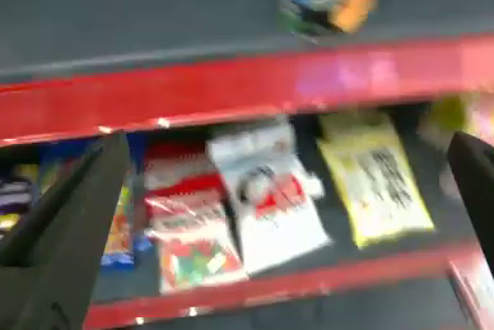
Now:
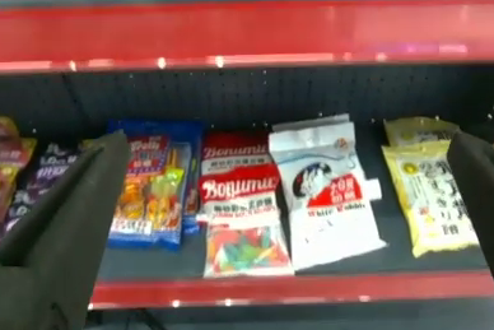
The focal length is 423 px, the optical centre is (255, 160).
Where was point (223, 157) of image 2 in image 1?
[167, 169]
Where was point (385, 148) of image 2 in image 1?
[320, 143]
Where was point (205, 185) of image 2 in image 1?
[152, 201]
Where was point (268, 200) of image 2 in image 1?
[215, 210]
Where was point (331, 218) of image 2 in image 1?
[277, 220]
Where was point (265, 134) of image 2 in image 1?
[205, 141]
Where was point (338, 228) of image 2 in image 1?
[284, 229]
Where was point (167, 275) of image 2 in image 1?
[124, 296]
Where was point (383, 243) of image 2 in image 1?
[328, 238]
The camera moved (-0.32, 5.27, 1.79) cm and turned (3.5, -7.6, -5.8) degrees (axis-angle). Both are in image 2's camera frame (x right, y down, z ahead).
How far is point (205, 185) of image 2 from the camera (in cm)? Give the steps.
In image 1: (152, 201)
Lens distortion: small
Corrected for the turn = (152, 201) rotated by (-3.5, 7.6, 5.8) degrees = (205, 218)
Shift in y = 218 - 185 = 33 px
Pixels from centre = 218 - 160 = 58 px
Depth = (focal length * move down - pixels from centre * move ahead) / shift = (423 * 5.27 - 58 * 1.79) / 33 = (2229.21 - 103.82) / 33 = 2125.39 / 33 = 64.4 cm
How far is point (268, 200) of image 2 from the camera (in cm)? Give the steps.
In image 1: (215, 210)
Lens distortion: small
Corrected for the turn = (215, 210) rotated by (-3.5, 7.6, 5.8) degrees = (265, 235)
Shift in y = 235 - 200 = 35 px
Pixels from centre = 235 - 160 = 75 px
Depth = (focal length * move down - pixels from centre * move ahead) / shift = (423 * 5.27 - 75 * 1.79) / 35 = (2229.21 - 134.25) / 35 = 2094.96 / 35 = 59.9 cm
